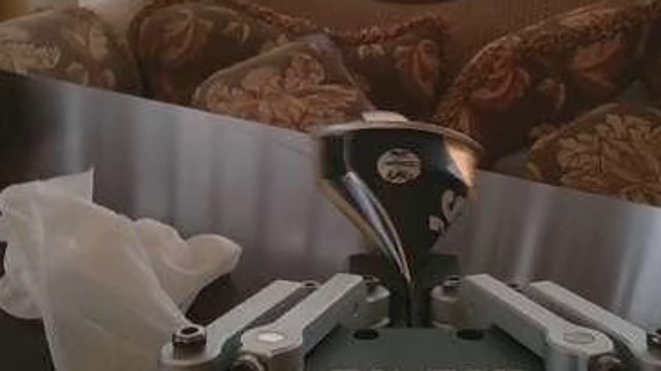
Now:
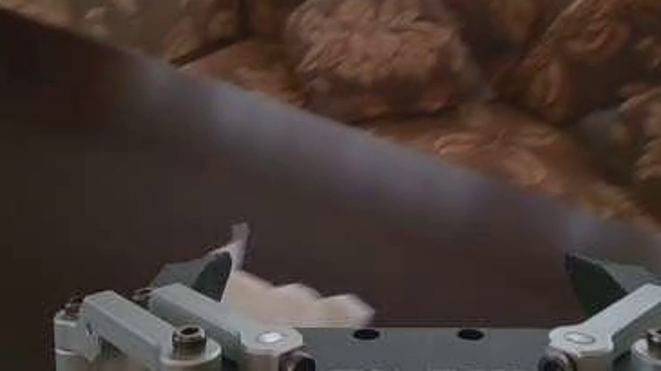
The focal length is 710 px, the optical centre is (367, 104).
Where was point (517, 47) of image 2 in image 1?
[425, 104]
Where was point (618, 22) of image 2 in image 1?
[519, 68]
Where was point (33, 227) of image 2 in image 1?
out of view
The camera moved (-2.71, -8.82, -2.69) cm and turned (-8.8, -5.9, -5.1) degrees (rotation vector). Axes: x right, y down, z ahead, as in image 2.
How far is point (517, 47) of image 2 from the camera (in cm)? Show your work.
Match in image 1: (425, 104)
Lens distortion: small
Without the rotation = (425, 104) rotated by (8.8, 5.9, 5.1) degrees = (505, 2)
Parallax in y = 2 − 47 = -45 px
Pixels from centre = 2 − 104 = -102 px
Depth = (focal length × move down − pixels from centre × move ahead) / parallax = (710 × (-8.82) − (-102) × (-2.69)) / (-45) = (-6262.2 − 274.38) / (-45) = -6536.58 / (-45) = 145.3 cm
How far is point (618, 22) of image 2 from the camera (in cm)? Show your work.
Match in image 1: (519, 68)
Lens distortion: small
Without the rotation = (519, 68) rotated by (8.8, 5.9, 5.1) degrees = (609, -28)
Parallax in y = -28 − 22 = -50 px
Pixels from centre = -28 − 104 = -132 px
Depth = (focal length × move down − pixels from centre × move ahead) / parallax = (710 × (-8.82) − (-132) × (-2.69)) / (-50) = (-6262.2 − 355.08) / (-50) = -6617.28 / (-50) = 132.3 cm
